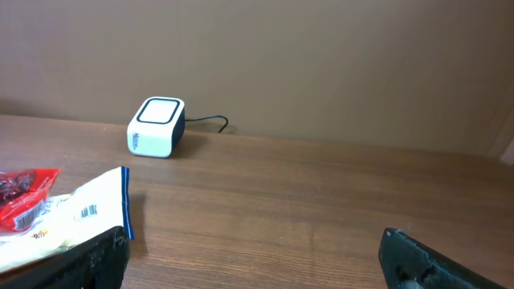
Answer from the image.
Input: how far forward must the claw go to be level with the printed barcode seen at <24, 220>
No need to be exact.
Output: about 145 mm
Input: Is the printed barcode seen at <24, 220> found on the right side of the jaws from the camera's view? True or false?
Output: false
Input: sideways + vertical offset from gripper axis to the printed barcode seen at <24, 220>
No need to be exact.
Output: left by 248 mm / down by 119 mm
